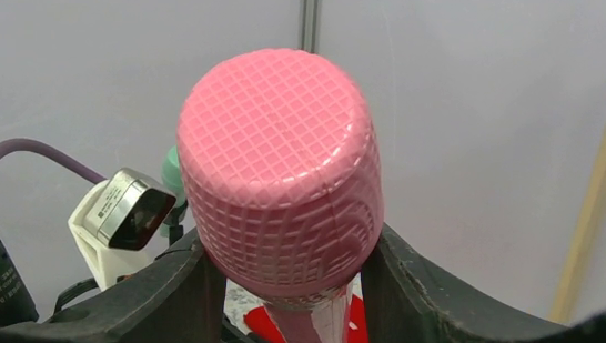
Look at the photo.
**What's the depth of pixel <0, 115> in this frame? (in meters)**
I'd estimate 0.651 m.

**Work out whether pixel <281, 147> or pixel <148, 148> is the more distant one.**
The more distant is pixel <148, 148>.

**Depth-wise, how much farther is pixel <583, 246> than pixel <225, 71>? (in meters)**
Pixel <583, 246> is farther by 0.401 m.

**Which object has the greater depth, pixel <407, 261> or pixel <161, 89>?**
I'd go with pixel <161, 89>.

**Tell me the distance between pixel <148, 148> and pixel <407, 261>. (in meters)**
Close to 0.772 m.

